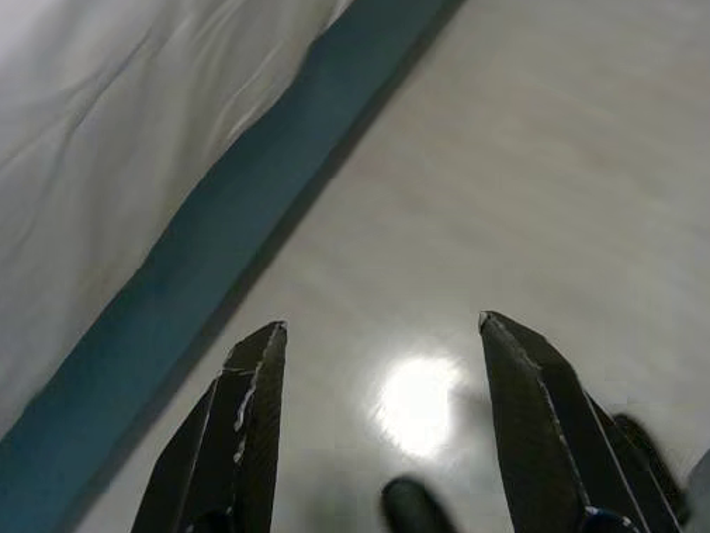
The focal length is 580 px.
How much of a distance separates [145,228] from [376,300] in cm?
38.1

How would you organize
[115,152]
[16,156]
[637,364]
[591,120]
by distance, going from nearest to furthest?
[16,156] < [115,152] < [637,364] < [591,120]

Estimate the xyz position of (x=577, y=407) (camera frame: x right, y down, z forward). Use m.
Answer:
(0.031, 0.019, 0.080)

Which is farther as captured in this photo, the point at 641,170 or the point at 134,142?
the point at 641,170

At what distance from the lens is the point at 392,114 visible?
845mm

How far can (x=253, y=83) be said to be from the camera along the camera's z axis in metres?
0.462

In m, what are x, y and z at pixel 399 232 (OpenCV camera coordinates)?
(0.062, -0.048, 0.801)

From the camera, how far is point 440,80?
848 mm

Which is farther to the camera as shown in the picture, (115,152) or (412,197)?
(412,197)

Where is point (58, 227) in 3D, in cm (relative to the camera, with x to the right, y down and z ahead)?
(-19.7, -2.6, 37.3)

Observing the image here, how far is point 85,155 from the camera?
361 mm

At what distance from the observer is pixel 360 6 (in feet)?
1.848

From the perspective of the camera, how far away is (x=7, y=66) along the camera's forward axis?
312mm

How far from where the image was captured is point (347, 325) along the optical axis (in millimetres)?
756

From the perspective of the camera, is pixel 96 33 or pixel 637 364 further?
pixel 637 364

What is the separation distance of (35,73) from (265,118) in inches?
9.43

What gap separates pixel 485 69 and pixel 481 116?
75 mm

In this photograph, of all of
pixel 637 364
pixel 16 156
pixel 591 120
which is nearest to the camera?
pixel 16 156

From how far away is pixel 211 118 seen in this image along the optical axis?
17.51 inches

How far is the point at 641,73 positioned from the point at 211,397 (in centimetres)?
91.5

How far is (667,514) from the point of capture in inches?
2.63

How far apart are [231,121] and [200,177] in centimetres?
5.4

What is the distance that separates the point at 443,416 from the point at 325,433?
0.475ft
